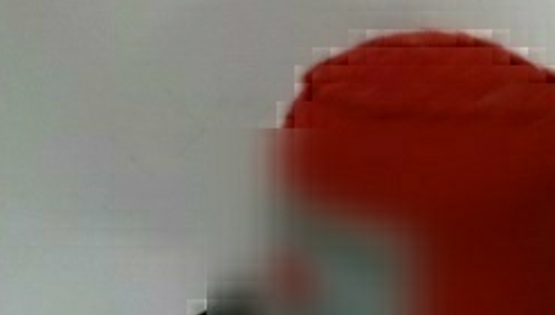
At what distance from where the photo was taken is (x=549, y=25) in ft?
0.68

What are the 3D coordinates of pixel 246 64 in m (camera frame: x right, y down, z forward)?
(-0.009, -0.027, 0.200)

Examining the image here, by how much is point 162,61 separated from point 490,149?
0.306 feet

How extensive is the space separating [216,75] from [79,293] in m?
0.07

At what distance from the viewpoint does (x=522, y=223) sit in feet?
0.56

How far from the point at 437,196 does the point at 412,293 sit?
0.03 m

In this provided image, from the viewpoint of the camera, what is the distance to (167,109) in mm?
198

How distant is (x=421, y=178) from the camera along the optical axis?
0.17 meters

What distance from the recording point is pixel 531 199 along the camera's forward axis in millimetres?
173

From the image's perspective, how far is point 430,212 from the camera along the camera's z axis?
0.564 ft

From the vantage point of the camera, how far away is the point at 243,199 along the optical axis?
196 millimetres

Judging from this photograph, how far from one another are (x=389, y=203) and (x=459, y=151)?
22 millimetres

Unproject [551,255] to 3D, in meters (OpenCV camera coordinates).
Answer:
(0.068, 0.024, 0.171)

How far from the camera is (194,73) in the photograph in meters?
0.20

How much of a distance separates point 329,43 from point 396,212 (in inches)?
2.28

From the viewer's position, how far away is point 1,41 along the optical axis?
200 millimetres

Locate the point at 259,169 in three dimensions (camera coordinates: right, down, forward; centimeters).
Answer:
(-0.5, 0.4, 19.7)

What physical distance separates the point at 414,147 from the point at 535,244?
0.04 meters
